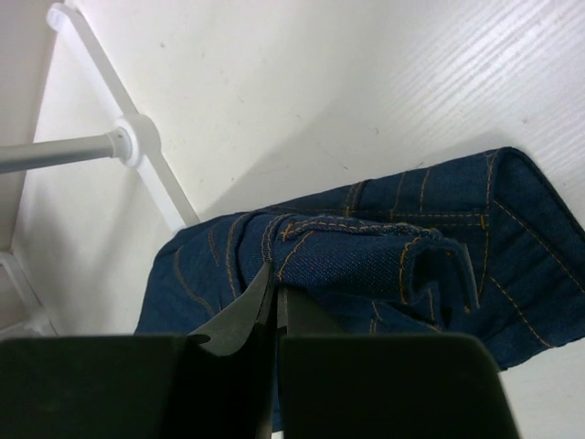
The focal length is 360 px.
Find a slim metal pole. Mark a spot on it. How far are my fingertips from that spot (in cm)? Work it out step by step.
Where the fingertips would meet: at (281, 268), depth ≈ 14.9 cm
Slim metal pole: at (19, 157), depth ≈ 31.9 cm
Ahead = object depth - fingertip depth = 31.9 - 14.9 = 17.0 cm
Right of the fingertips ≈ -24.0 cm
Down from the fingertips ≈ -7.7 cm
Straight-line distance = sqrt(ahead^2 + right^2 + down^2) = sqrt(17.0^2 + (-24.0)^2 + (-7.7)^2) = 30.4 cm
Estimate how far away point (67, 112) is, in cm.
50.9
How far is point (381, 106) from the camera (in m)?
0.251
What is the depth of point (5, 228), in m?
0.778
